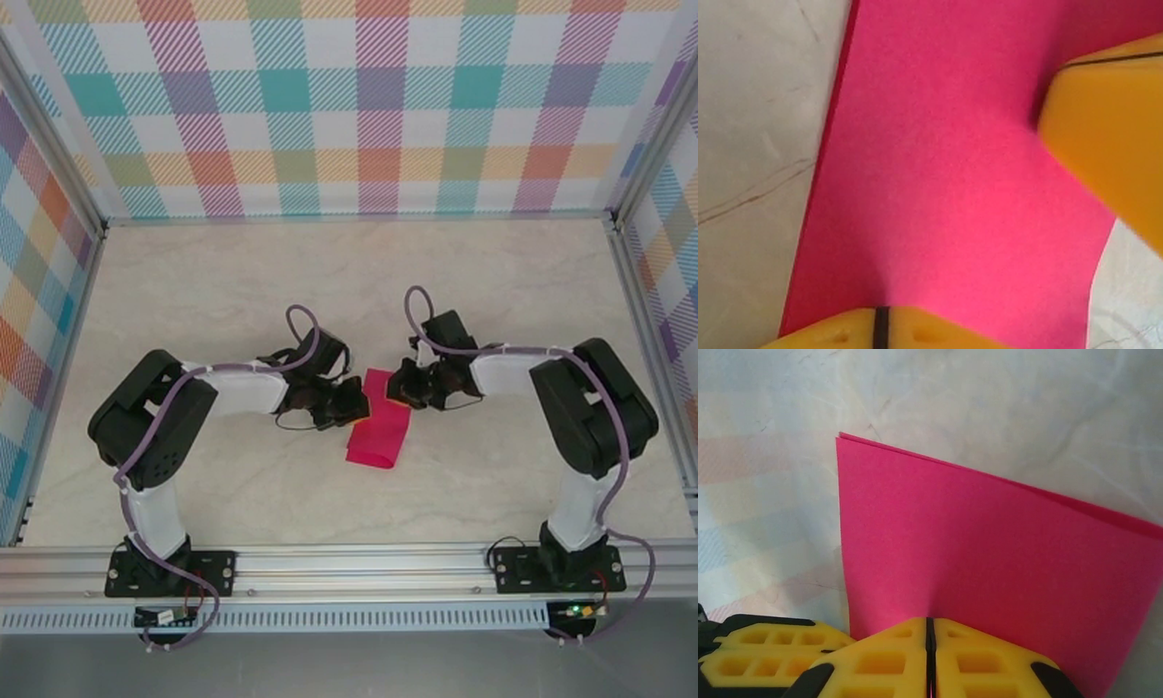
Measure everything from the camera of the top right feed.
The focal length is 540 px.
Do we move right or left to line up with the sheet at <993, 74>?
right
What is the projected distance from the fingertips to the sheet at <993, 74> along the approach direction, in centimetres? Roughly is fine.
2
